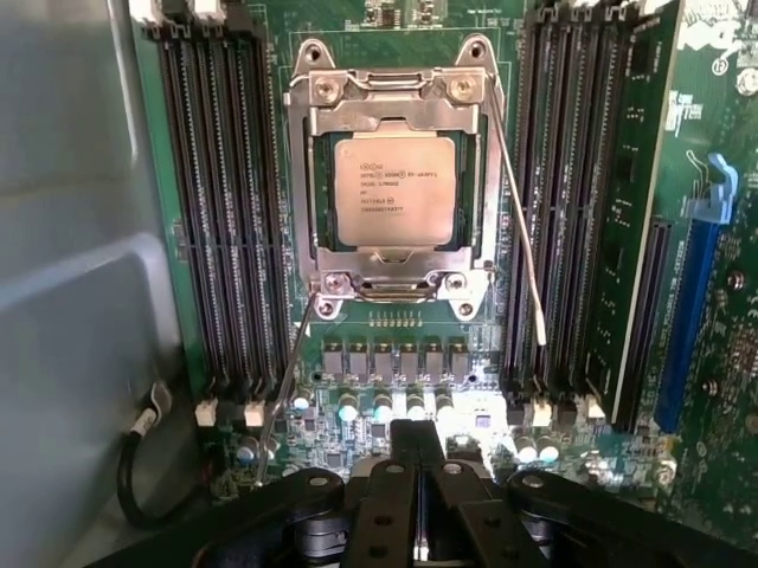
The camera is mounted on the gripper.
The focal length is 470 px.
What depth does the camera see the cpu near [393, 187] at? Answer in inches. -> 6.6 inches
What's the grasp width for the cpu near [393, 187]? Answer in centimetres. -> 4.3 centimetres
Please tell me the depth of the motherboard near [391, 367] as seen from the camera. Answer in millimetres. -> 191 millimetres
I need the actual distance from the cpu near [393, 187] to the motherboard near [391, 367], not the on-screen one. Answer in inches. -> 2.9 inches
